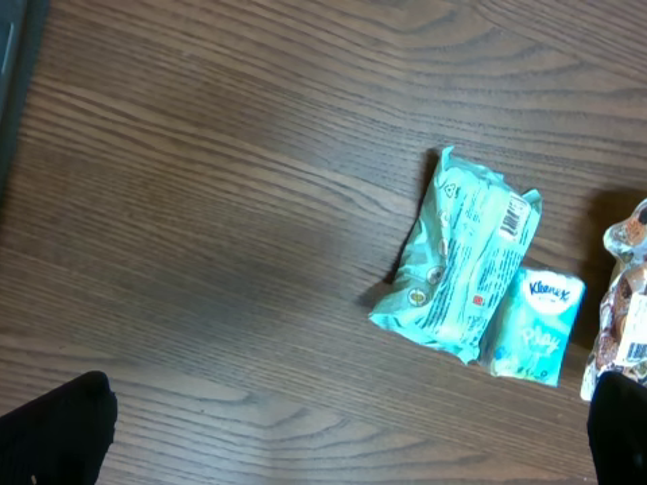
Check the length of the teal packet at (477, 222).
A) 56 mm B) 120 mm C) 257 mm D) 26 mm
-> B
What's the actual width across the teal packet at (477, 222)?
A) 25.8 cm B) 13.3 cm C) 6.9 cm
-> C
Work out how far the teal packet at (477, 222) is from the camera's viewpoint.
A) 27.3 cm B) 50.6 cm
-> A
